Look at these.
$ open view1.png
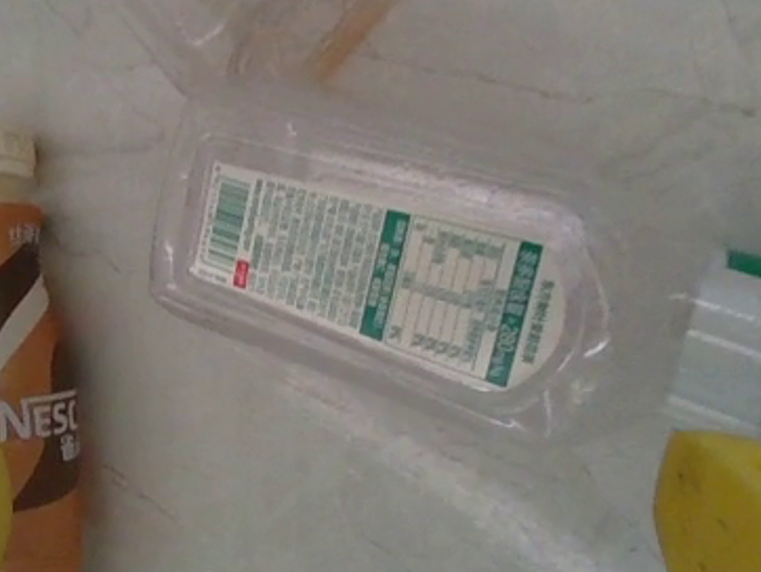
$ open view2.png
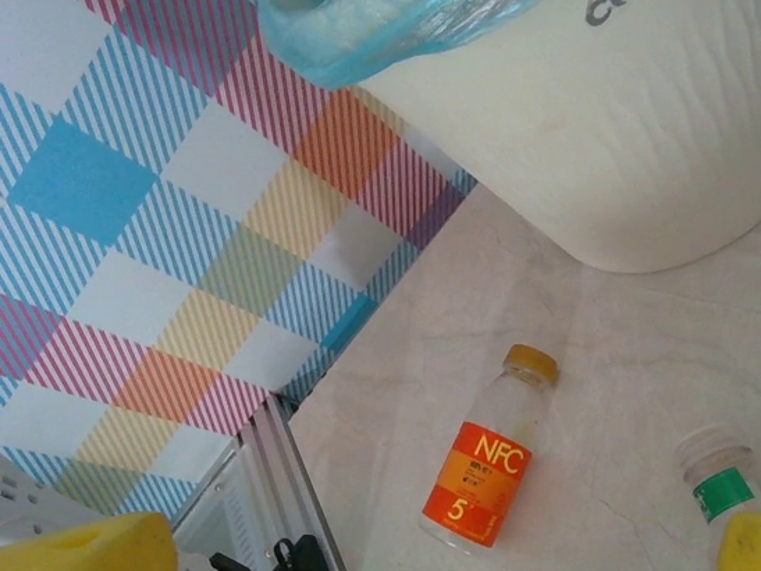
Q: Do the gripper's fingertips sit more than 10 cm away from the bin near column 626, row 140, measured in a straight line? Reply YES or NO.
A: YES
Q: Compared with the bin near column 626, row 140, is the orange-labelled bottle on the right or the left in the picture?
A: Left
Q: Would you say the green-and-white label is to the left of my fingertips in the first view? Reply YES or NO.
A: NO
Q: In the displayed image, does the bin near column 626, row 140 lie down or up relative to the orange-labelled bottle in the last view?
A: Up
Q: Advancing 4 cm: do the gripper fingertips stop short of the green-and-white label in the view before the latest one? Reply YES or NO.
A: YES
